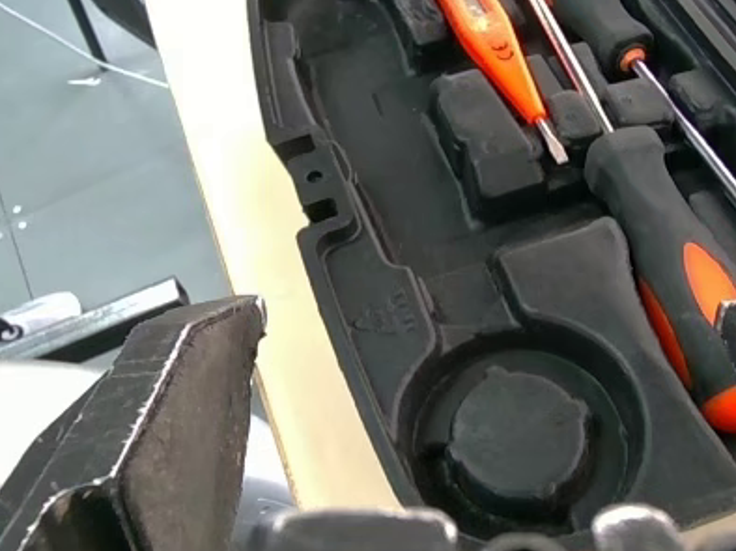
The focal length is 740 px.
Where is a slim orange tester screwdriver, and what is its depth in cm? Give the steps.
Pixel: (471, 4)
Edges: (475, 62), (516, 39)
Span in pixels = sqrt((516 - 475)^2 + (62 - 39)^2) = 47 px
True span ≈ 1.5 cm
Distance from the camera = focal length * true span / span in pixels = 740 * 1.5 / 47 = 23.6 cm
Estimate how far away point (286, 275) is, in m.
0.23
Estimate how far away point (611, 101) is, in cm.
22.9
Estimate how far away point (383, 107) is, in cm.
26.1
